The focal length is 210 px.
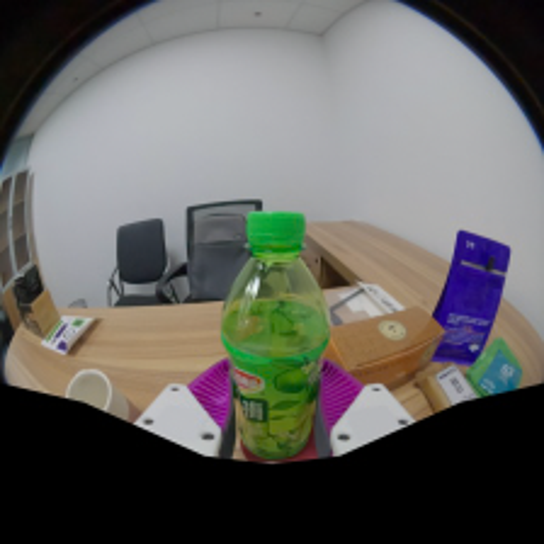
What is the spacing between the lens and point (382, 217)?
1.019 meters

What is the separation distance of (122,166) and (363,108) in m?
1.683

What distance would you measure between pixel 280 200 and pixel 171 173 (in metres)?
0.791

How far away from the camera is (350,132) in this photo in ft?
3.663

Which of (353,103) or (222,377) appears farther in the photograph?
(353,103)

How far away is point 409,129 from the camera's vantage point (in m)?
0.641

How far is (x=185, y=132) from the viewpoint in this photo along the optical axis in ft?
3.689

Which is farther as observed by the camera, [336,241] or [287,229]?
[336,241]

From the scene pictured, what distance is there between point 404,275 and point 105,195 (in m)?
1.868

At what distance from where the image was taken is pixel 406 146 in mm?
702

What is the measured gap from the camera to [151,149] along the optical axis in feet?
3.670

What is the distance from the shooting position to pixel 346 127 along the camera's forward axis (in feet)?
3.779

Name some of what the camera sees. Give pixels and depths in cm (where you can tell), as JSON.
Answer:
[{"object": "white cup", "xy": [93, 389]}, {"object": "long wooden worktop", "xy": [146, 348], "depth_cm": 28.6}, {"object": "pinkish box", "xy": [384, 341], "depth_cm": 18.6}, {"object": "green bottle", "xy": [273, 341], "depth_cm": 8.3}, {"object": "blue package", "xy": [472, 297]}]

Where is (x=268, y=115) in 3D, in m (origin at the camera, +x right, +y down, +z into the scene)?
(-0.034, -1.067, 1.166)

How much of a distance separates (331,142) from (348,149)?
16.5 centimetres

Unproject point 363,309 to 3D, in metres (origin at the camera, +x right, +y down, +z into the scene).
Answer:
(0.170, 0.074, 0.374)

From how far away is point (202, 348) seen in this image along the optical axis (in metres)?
0.297

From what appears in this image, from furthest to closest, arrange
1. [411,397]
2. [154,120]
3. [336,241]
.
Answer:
[154,120] > [336,241] > [411,397]
